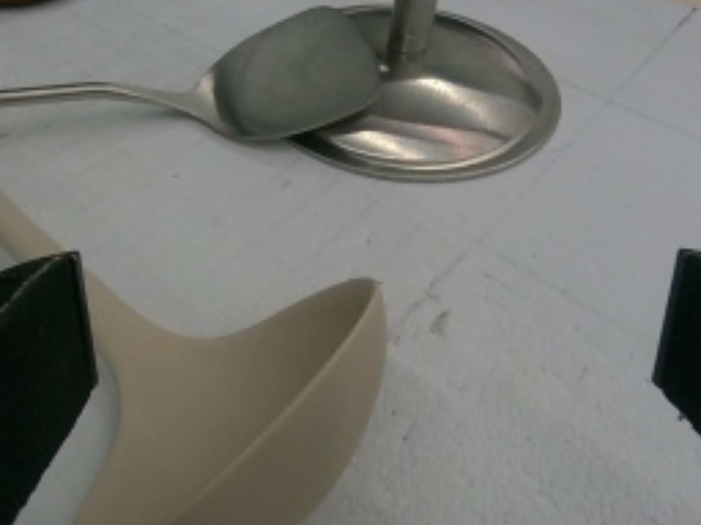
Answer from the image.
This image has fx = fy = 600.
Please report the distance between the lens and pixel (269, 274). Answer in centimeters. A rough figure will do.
20 centimeters.

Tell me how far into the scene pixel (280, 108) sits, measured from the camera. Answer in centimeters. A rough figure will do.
25 centimeters.

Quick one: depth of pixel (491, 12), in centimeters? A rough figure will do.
34 centimeters.

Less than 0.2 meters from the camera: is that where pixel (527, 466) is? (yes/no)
Yes.

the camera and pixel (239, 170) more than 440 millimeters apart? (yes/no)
No.

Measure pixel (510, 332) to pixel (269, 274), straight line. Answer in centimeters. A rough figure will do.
8 centimeters.

